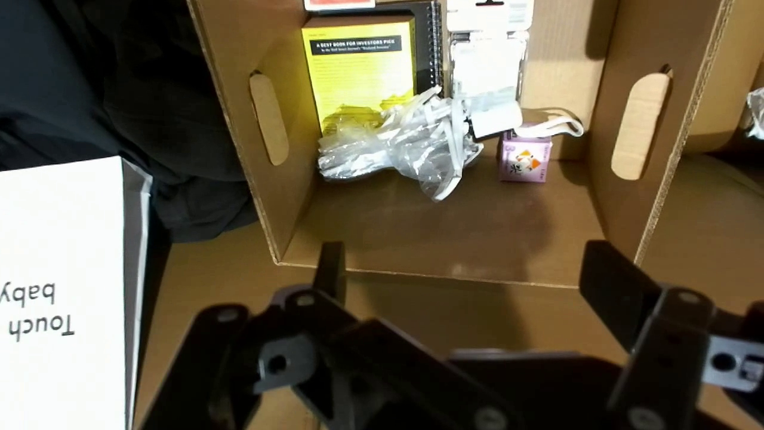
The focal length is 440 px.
For a 11 cm opening, is the small pink carton narrow enough? True or false? true
Let me know the depth of the box at <505, 233>. (in centimetres) Somewhere near 54.4 cm.
Depth reading at the small pink carton in centimetres? Depth: 59.9 cm.
